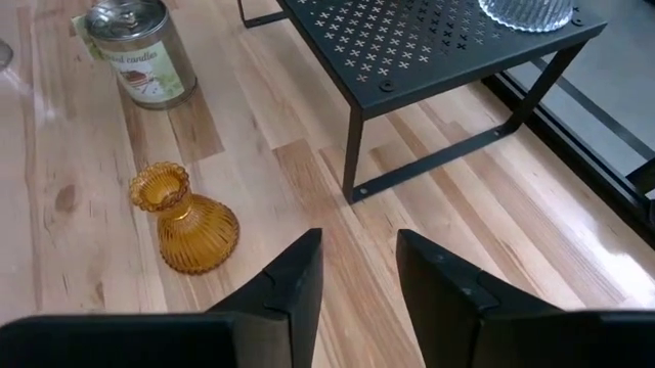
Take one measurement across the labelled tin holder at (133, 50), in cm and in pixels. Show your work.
Real size ≈ 7.1 cm
Opposite edges: (115, 70), (174, 27)
Size in pixels = sqrt((174 - 115)^2 + (70 - 27)^2) = 73 px
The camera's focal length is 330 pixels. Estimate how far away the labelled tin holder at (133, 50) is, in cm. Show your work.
Depth = focal length * real size / size in pixels = 330 * 7.1 / 73 = 32.1 cm
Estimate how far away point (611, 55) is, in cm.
170.5
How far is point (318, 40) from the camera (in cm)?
22.9
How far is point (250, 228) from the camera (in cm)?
29.8
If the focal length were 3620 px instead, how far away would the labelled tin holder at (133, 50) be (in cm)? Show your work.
Depth = focal length * real size / size in pixels = 3620 * 7.1 / 73 = 352.1 cm
